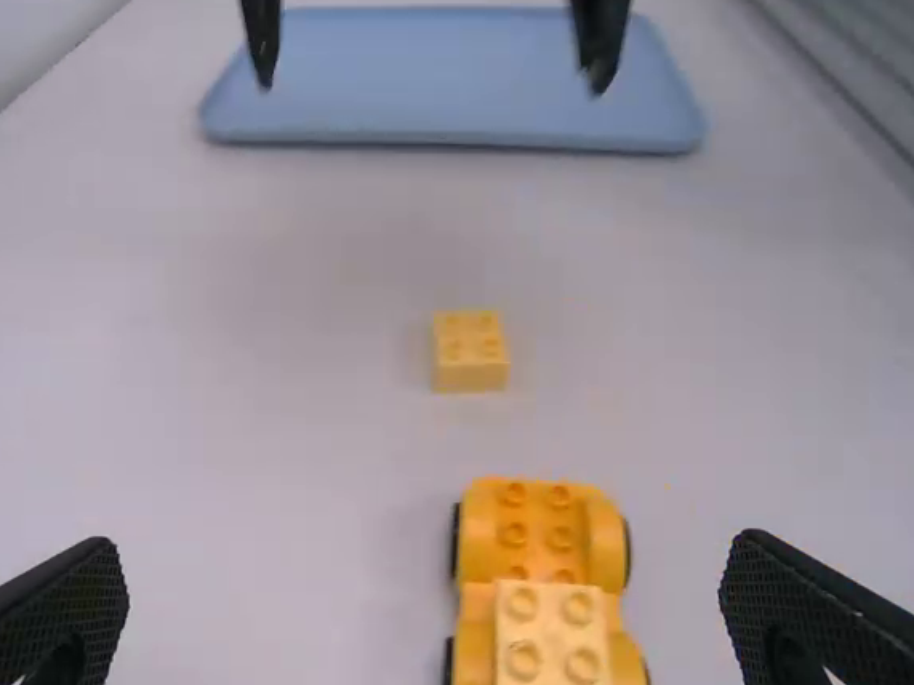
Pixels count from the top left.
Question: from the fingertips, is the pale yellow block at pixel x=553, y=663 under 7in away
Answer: Yep

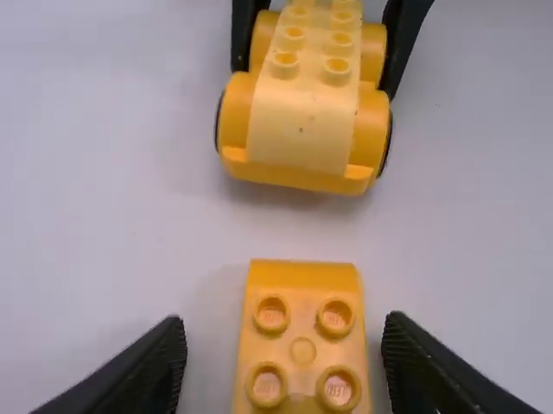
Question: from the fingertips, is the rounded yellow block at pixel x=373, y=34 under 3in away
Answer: Nope

